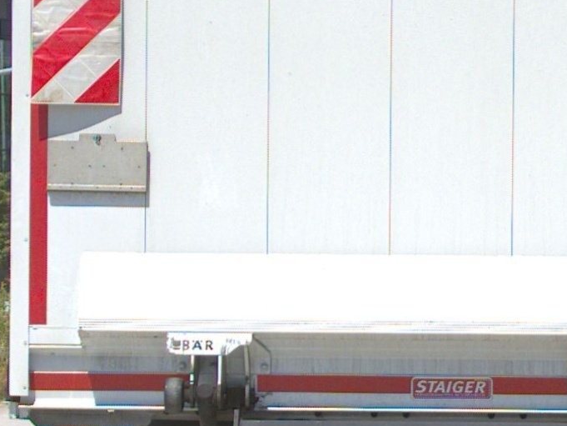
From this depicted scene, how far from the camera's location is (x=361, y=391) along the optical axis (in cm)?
821

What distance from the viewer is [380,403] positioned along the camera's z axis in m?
8.01

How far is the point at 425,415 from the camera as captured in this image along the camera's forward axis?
8.17 meters

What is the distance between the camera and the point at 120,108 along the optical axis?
7.97 metres

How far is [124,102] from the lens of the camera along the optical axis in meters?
8.02

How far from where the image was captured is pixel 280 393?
803cm

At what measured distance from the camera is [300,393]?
26.3 feet

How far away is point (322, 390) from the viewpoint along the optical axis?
807 centimetres

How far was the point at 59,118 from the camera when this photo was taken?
26.5ft
